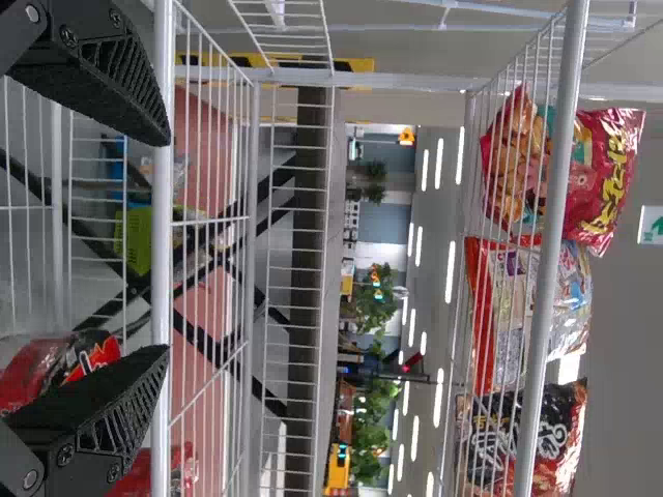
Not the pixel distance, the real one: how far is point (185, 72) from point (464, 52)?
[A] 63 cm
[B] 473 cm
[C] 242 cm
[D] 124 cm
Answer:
D
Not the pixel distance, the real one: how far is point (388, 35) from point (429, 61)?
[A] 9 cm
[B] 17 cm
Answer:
B
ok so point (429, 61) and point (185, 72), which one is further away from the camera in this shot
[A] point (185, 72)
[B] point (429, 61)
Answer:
B
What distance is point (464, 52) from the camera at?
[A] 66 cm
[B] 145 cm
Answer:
B
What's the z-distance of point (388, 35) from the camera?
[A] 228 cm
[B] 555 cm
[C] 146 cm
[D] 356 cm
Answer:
C
